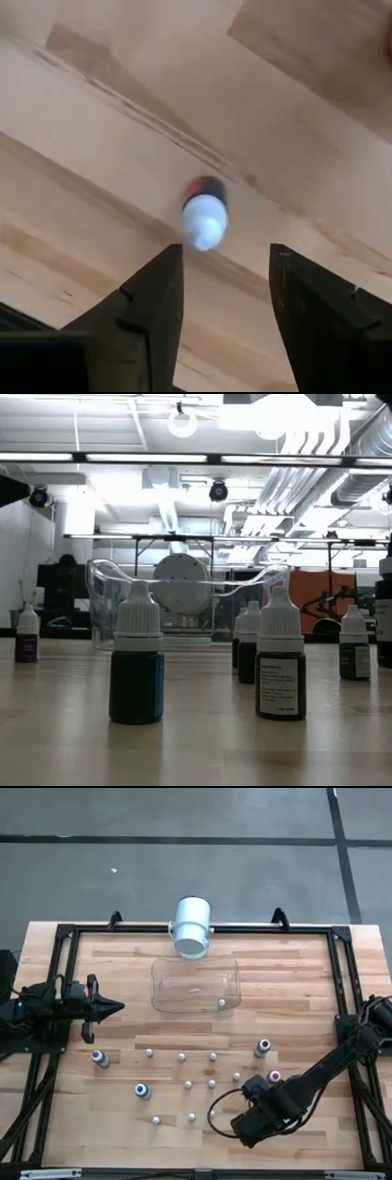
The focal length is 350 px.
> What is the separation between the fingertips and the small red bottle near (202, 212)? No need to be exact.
30 mm
